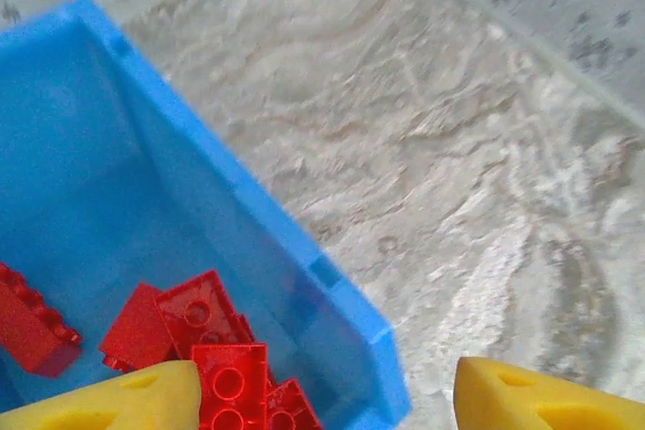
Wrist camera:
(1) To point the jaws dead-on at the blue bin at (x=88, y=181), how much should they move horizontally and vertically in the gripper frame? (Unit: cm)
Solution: 14.9 cm left; 3.0 cm down.
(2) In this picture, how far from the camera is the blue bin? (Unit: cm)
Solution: 28.1 cm.
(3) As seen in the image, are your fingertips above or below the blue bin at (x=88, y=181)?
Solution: Below.
